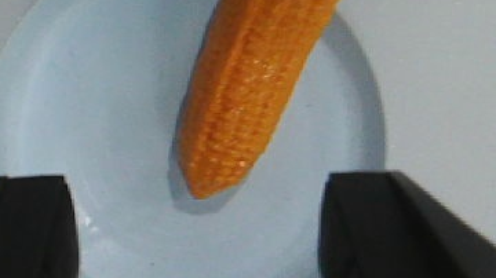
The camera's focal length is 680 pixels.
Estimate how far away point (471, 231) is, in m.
0.090
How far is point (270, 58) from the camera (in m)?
0.270
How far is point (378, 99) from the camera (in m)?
0.310
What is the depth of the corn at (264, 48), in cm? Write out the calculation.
Real size ~ 4.1 cm
Endpoints: (210, 23), (302, 67)
Size in the image = sqrt((302 - 210)**2 + (67 - 23)**2) = 102 px
Depth = focal length * real size / size in the image = 680 * 4.1 / 102 = 27.3 cm
